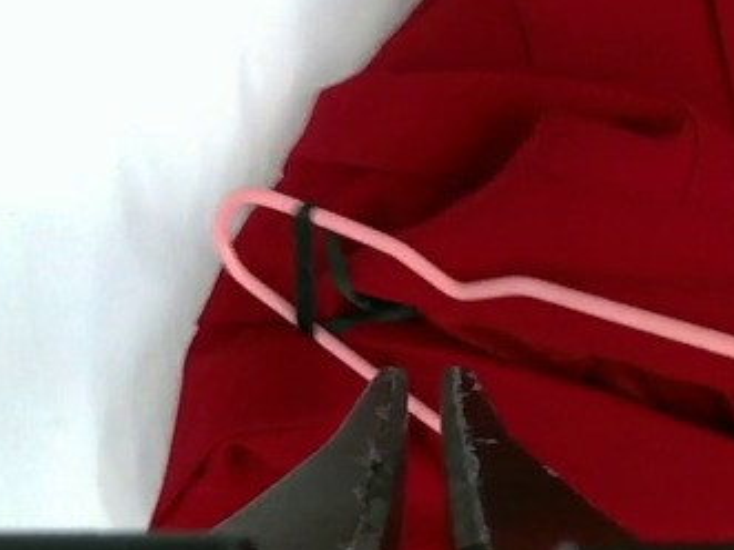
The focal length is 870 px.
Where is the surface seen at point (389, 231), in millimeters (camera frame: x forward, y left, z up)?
(242, -6, 12)

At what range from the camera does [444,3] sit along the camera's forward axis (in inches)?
10.42

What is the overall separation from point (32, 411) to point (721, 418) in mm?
223

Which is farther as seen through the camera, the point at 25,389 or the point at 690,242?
the point at 25,389

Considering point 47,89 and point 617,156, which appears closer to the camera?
point 617,156

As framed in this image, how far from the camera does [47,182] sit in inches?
11.97

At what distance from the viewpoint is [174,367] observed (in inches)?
11.73

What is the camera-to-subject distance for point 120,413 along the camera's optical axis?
0.981 feet

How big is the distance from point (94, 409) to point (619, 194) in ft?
0.626

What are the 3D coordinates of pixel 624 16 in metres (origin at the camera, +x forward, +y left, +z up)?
(0.244, -0.074, 0.074)

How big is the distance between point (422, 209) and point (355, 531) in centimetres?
16.7

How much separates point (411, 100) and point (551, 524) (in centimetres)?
17.3

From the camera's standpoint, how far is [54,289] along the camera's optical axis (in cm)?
30.3

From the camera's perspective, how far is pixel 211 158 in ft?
0.982

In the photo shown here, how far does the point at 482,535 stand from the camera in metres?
0.077

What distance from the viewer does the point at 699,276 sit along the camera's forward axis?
8.38 inches

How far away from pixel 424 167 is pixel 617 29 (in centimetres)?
7.0

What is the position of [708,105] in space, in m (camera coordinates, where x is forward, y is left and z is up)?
(0.244, -0.099, 0.049)

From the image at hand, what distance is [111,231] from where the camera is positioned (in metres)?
0.302

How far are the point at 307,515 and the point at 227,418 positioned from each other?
0.169m
